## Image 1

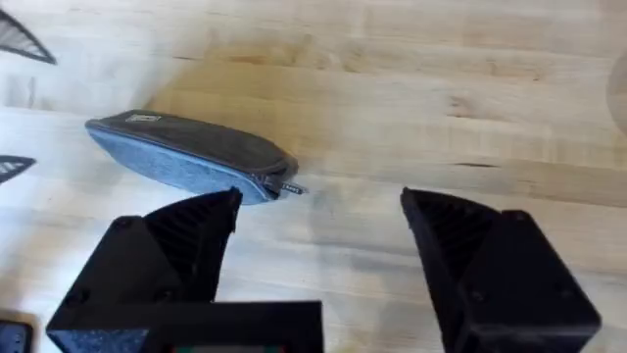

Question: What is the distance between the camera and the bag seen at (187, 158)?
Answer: The camera is 0.384 m from the bag seen at (187, 158).

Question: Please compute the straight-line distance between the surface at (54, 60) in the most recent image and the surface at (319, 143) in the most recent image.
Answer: Estimated: 0.405 m.

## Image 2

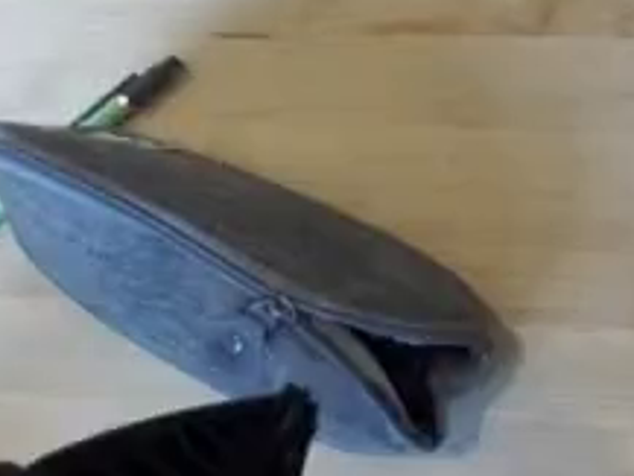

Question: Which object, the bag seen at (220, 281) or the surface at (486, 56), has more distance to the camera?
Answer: The surface at (486, 56) is further away.

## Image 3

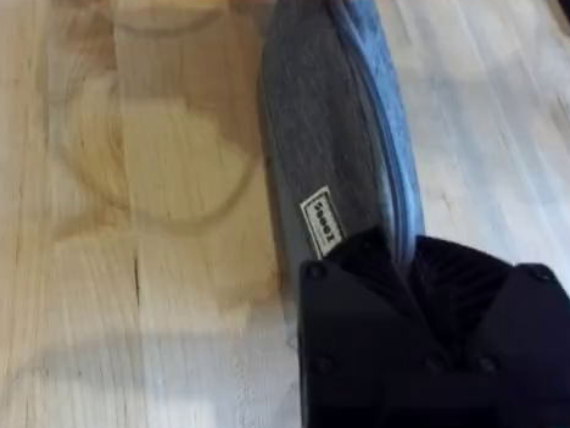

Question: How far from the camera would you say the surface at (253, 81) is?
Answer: 0.326 m or so.

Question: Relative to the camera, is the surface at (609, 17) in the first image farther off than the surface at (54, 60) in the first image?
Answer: no

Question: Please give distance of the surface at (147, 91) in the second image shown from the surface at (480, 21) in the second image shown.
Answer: About 0.166 m, straight-line.

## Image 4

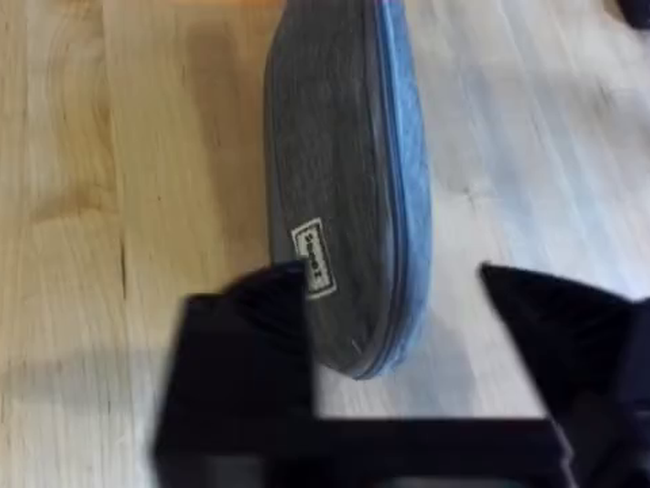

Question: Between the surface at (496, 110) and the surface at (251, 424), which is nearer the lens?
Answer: Closer: the surface at (251, 424)

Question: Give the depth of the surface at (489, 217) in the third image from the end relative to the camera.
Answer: Looks like 0.474 m.

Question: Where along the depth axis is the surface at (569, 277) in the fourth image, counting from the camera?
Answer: That's 0.316 m.

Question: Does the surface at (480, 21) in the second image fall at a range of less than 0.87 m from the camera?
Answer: yes

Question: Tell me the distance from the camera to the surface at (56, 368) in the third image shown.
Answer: I'd say 0.241 m.

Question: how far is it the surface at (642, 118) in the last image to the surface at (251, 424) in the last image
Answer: It comes to 0.381 m.

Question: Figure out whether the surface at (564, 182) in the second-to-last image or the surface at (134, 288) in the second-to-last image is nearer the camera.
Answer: The surface at (134, 288) in the second-to-last image is nearer.

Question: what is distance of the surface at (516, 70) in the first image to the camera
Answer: About 0.451 m.

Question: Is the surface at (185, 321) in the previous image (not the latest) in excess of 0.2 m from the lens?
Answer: yes

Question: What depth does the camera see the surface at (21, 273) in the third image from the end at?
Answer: 0.555 m from the camera.

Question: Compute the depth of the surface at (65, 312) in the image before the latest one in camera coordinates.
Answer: Its depth is about 0.252 m.

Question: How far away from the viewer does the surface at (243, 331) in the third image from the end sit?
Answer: That's 0.431 m.

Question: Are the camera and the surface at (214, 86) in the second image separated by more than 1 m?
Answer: no

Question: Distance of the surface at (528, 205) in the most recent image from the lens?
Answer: Maybe 0.327 m.

